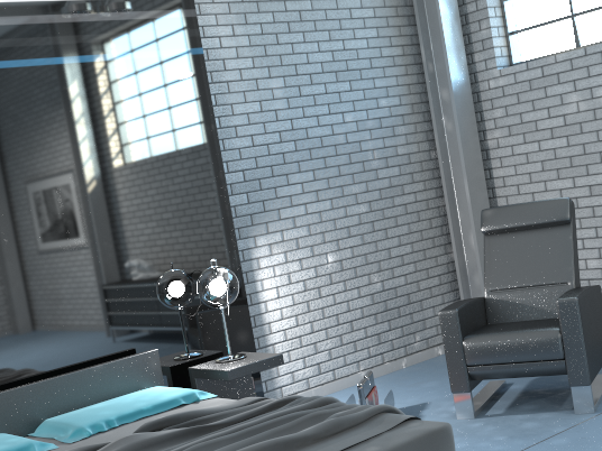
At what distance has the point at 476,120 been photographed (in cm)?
755

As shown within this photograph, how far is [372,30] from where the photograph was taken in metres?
7.26

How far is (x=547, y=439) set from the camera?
4.93 meters

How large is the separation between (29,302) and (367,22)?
10.9ft

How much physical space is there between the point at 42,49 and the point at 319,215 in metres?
2.26

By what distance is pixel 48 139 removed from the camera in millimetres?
5416

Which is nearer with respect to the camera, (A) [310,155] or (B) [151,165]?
(B) [151,165]

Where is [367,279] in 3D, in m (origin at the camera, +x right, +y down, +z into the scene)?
(0.47, 0.39, 7.06)

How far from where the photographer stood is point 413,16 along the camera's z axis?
755 cm

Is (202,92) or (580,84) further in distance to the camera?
(580,84)

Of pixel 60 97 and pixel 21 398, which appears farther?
pixel 60 97

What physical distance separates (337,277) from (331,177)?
2.27ft

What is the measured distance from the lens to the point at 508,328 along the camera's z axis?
218 inches

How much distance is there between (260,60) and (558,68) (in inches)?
80.9

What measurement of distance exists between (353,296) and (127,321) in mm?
1892

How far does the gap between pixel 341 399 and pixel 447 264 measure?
161 cm

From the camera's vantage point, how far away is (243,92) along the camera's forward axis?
6.48 metres

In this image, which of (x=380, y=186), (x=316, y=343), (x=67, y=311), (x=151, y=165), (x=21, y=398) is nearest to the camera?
(x=21, y=398)

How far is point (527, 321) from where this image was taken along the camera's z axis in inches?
226

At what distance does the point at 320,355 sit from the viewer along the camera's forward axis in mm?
6727

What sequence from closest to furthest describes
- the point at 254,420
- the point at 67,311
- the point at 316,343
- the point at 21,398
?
the point at 254,420 < the point at 21,398 < the point at 67,311 < the point at 316,343

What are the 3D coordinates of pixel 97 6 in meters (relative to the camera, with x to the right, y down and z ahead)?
(-1.16, -1.25, 5.68)

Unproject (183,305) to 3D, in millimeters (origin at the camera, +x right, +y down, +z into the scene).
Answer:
(-699, 478, 5884)
